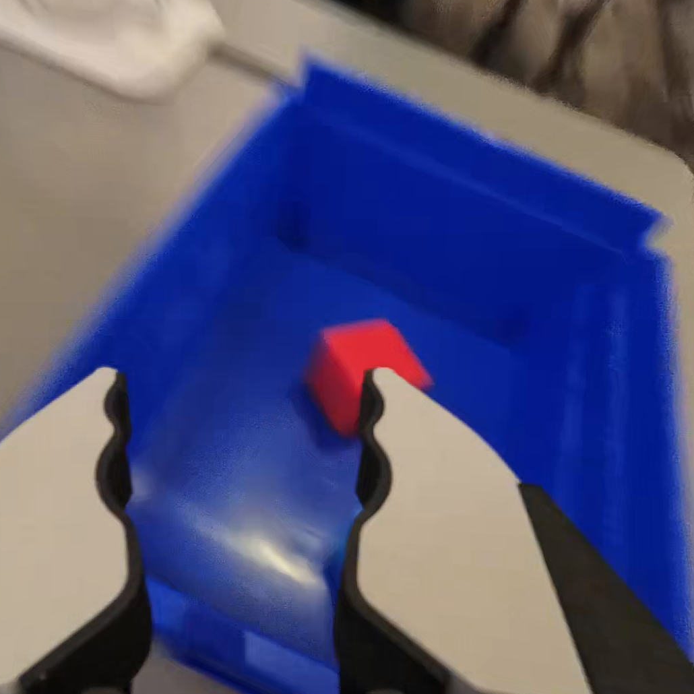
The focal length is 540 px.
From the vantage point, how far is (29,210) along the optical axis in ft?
1.059

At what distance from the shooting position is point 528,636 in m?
0.068

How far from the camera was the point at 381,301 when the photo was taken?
376 millimetres

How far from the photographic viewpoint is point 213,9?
1.765 feet

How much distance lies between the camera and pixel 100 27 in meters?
0.455

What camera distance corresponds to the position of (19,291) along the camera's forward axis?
28.5 centimetres

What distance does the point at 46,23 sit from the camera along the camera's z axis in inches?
17.16

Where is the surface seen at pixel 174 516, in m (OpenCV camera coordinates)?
(-0.082, 0.082, 0.239)

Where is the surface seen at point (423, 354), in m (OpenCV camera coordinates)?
(0.045, 0.009, 0.360)

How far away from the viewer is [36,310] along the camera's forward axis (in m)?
0.282

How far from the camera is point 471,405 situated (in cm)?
34.6
